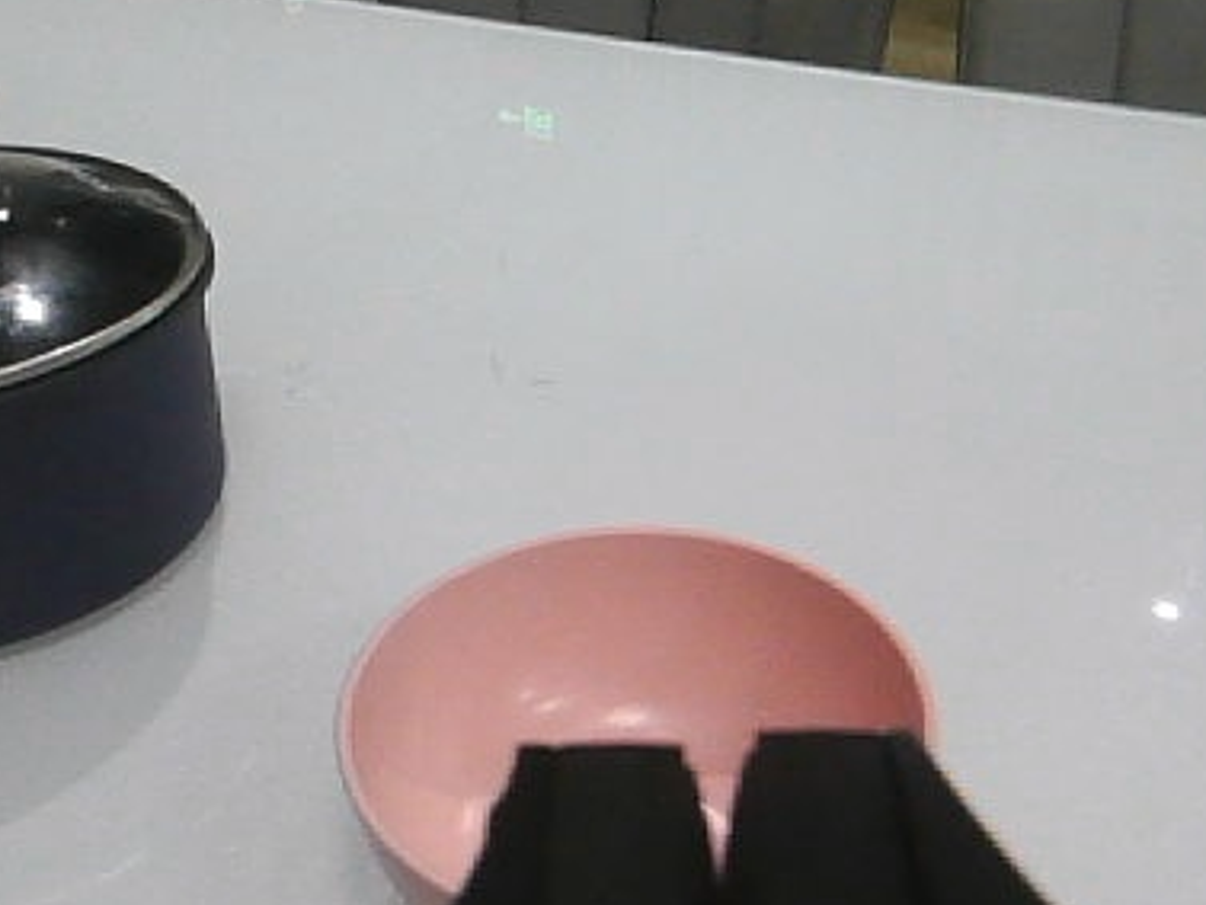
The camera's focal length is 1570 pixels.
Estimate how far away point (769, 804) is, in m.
0.10
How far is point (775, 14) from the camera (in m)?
1.36
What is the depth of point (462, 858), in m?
0.37
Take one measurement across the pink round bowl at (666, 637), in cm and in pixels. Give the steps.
Physical size ≈ 13.4 cm
Edge pixels: (344, 763), (891, 629)
Size in the image = √((891 - 344)² + (763 - 629)²) = 563 px
